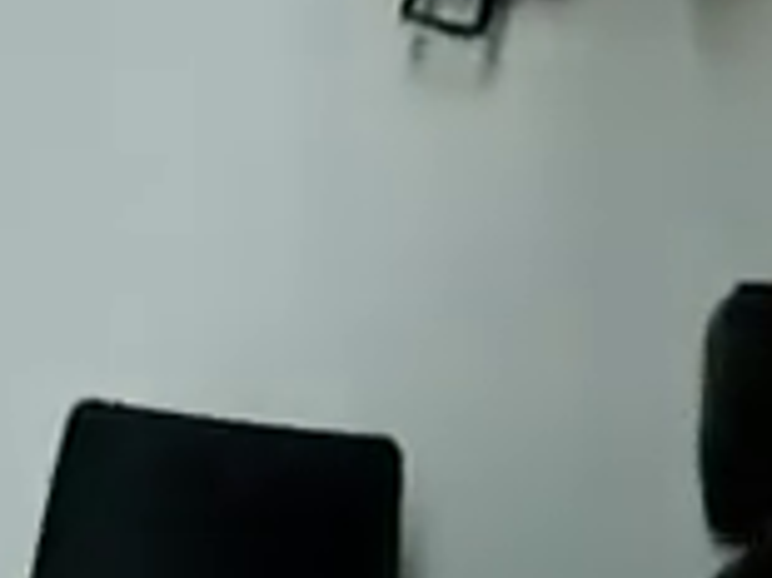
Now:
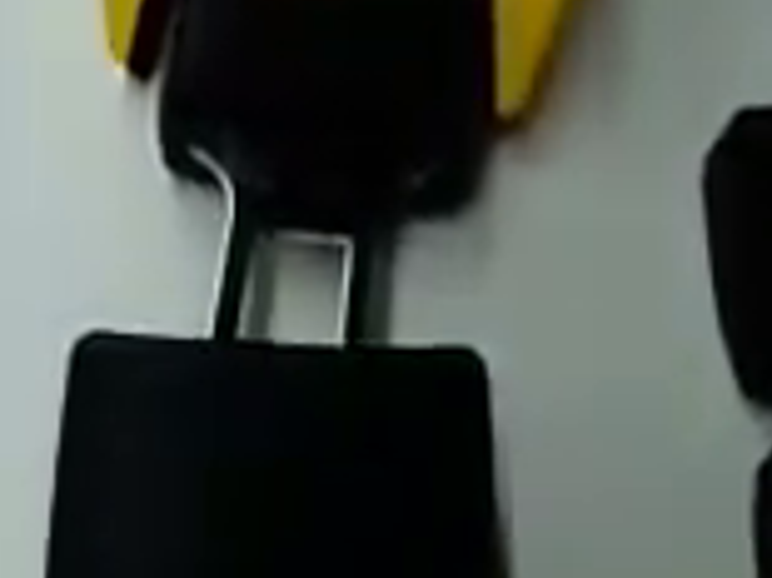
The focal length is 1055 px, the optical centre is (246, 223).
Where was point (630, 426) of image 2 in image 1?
[606, 539]
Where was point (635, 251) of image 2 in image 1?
[639, 392]
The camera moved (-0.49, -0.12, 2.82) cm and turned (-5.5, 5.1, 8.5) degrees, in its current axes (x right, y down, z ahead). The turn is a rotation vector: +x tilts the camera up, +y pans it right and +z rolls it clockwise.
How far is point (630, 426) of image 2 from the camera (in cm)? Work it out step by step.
In image 1: (606, 539)
Lens distortion: too large to triangulate
Estimated depth ~ 14.9 cm
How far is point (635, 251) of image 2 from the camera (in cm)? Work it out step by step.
In image 1: (639, 392)
Lens distortion: too large to triangulate
Estimated depth ~ 16.6 cm
